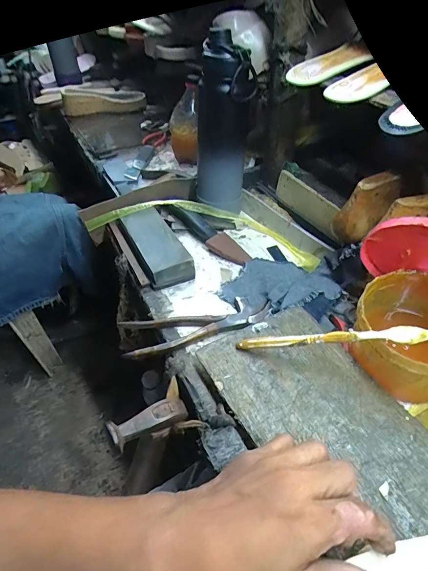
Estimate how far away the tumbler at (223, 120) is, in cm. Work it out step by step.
Opposite edges: (230, 29), (211, 205)
Actual size ~ 27.7 cm
Size in pixels = sqrt((230 - 211)**2 + (205 - 29)**2) = 177 px
Focal length ~ 350 px
Distance from the camera = focal length * actual size / size in pixels = 350 * 27.7 / 177 = 54.8 cm
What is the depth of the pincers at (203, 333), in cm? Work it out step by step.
Opposite edges: (123, 355), (269, 303)
Actual size ~ 19.1 cm
Size in pixels = sqrt((269 - 123)**2 + (355 - 303)**2) = 155 px
Distance from the camera = focal length * actual size / size in pixels = 350 * 19.1 / 155 = 43.1 cm
